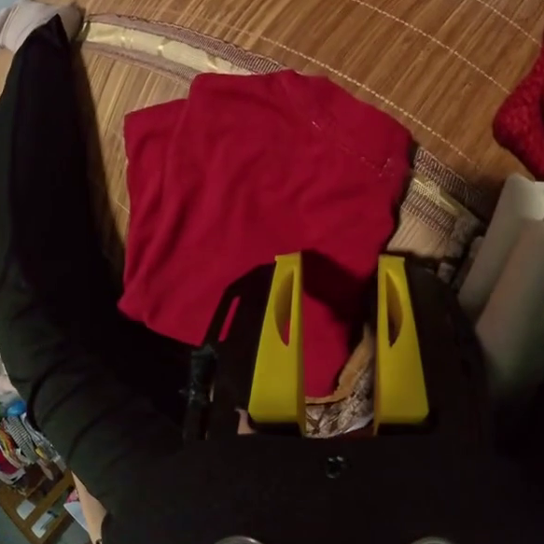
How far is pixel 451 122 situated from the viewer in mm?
162

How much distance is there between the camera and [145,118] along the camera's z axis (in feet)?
0.773

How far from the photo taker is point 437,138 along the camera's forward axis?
0.561 ft

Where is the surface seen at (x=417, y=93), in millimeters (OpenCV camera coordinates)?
(115, -156, 166)

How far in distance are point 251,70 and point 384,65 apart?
0.128 metres

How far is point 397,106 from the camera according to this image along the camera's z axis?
17.8cm

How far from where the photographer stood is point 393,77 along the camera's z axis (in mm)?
170

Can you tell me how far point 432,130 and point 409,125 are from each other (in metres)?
0.021

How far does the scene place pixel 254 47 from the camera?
0.207 m

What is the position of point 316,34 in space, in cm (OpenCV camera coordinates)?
(2.6, -22.0, 18.1)

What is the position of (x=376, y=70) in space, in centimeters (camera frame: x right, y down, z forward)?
(8.0, -17.8, 17.3)

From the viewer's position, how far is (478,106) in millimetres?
144

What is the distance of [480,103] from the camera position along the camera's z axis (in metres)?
0.141

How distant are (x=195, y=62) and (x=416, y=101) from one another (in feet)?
0.774

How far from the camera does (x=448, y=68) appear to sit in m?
0.144
